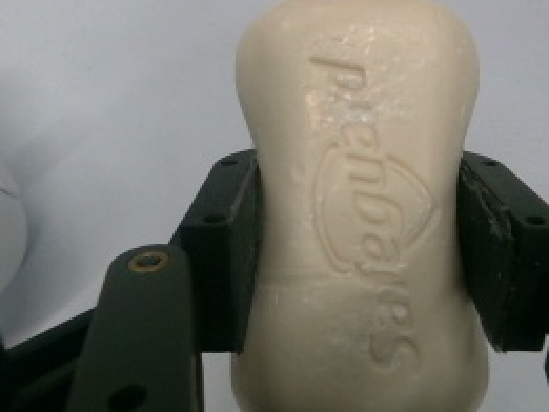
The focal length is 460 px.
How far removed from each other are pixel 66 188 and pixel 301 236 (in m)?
0.17

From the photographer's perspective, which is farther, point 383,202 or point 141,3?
point 141,3

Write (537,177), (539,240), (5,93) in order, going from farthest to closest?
(5,93)
(537,177)
(539,240)

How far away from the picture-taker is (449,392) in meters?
0.08

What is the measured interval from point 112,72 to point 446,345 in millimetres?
210

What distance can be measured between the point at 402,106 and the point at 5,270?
0.17 meters

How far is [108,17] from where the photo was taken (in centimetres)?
24.0

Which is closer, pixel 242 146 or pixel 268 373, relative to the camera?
pixel 268 373

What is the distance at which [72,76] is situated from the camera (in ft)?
0.77

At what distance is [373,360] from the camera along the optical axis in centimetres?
7.7

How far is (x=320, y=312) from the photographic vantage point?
7.9 centimetres

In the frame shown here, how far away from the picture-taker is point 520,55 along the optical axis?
0.22 m

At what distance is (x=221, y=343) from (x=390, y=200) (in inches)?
1.48

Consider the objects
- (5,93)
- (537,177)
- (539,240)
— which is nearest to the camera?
(539,240)

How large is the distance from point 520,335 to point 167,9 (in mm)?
228

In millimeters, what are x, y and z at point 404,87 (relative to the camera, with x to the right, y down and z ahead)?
(23, -21, 80)

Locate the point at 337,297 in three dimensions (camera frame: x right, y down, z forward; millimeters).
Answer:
(11, 16, 79)

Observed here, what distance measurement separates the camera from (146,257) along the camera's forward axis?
0.07 metres

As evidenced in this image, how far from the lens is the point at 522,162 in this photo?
8.10 inches

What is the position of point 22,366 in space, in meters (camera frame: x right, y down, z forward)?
(-0.034, 0.022, 0.066)

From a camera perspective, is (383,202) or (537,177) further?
(537,177)

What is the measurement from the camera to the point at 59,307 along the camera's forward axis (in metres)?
0.21
